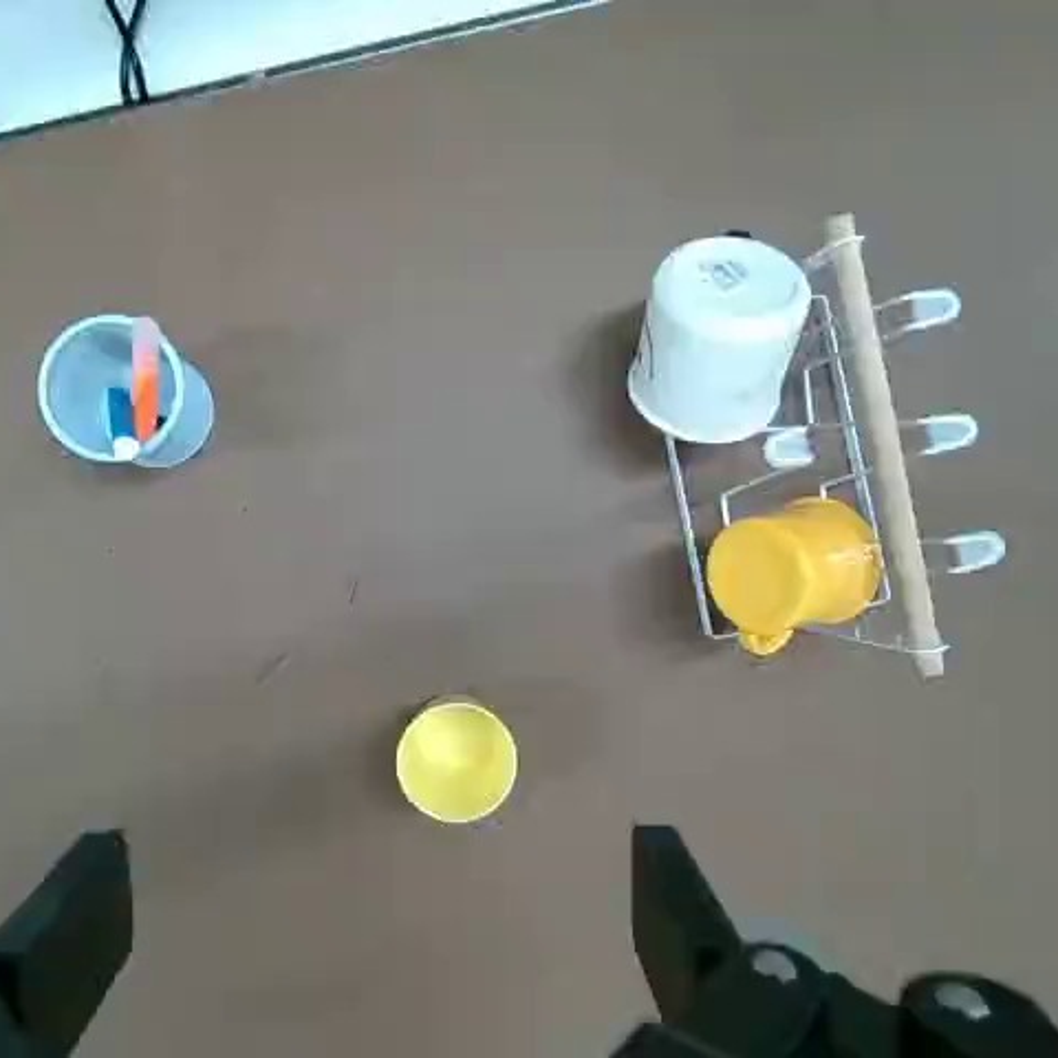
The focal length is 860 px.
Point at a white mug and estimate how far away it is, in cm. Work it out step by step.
Location: (719, 338)
Edge pixels: (690, 442), (746, 238)
Size in the image = sqrt((746 - 690)^2 + (442 - 238)^2) = 212 px
Actual size: about 12.0 cm
Depth = focal length * actual size / size in the image = 860 * 12.0 / 212 = 48.7 cm
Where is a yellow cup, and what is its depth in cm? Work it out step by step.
Location: (459, 761)
Edge pixels: (457, 699), (457, 823)
Size in the image = 823 - 699 = 124 px
Actual size: about 7.8 cm
Depth = focal length * actual size / size in the image = 860 * 7.8 / 124 = 54.1 cm
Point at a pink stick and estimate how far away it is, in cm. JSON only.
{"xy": [146, 384], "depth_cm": 53.1}
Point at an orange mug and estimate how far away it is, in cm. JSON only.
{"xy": [794, 567], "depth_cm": 45.8}
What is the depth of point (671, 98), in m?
0.615
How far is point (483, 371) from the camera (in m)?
0.617
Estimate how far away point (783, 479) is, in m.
0.616
